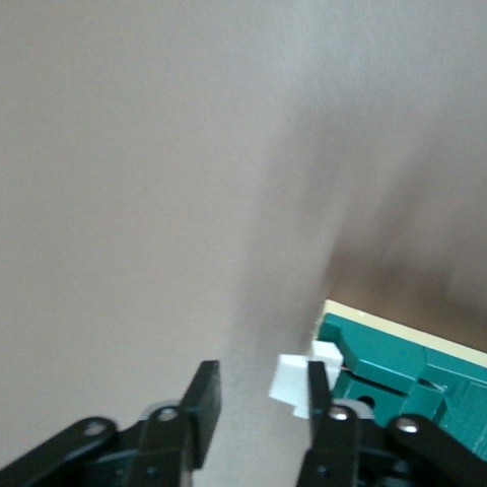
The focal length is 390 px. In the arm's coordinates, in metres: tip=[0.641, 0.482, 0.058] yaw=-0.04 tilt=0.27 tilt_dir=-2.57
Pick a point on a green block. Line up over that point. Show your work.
Green block: at (403, 375)
Where the gripper would land: (291, 321)
Gap right in the picture ≈ 0.058 m
Gap up in the picture ≈ 0.000 m
Picture right, in the arm's axes = (cos(yaw), sin(yaw)) = (cos(-0.04), sin(-0.04)) = (0.999, -0.040)
Picture up, in the arm's axes = (-sin(yaw), cos(yaw)) = (0.040, 0.999)
Move = gap right * picture right + gap up * picture up = 0.058 * (0.999, -0.040) + 0.000 * (0.040, 0.999) = (0.058, -0.002) m
New position = tip + move = (0.641, 0.482) + (0.058, -0.002) = (0.699, 0.480) m
Distance to move = sqrt(0.058^2 + (-0.002)^2) = 0.058 m
Already lined up (within 0.02 m)? 0.058 >= 0.02, so no
